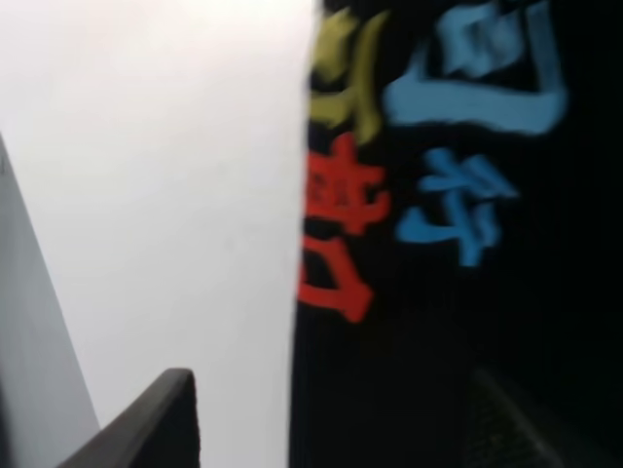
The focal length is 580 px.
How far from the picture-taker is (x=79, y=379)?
0.983 ft

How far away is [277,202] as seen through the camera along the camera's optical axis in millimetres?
279

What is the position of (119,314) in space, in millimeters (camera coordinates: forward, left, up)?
(296, 95, -38)

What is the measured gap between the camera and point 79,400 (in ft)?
0.981

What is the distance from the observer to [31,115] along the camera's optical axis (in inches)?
12.20

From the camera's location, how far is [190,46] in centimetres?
28.9

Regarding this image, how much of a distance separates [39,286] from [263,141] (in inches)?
5.53

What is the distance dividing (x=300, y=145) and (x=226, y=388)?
0.120 metres

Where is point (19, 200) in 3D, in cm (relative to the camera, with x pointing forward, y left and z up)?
(31.1, 15.2, 2.0)

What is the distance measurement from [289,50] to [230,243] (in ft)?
0.313

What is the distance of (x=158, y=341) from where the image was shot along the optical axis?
29.0 cm

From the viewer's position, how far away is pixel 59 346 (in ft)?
0.996

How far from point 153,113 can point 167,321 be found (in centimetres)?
10.3

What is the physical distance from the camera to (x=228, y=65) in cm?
28.4

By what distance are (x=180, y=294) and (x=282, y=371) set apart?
0.064 metres

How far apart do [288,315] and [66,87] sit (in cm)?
16.6

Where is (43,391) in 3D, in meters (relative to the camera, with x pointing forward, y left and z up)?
(0.305, 0.137, -0.079)

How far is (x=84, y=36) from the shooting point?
305mm
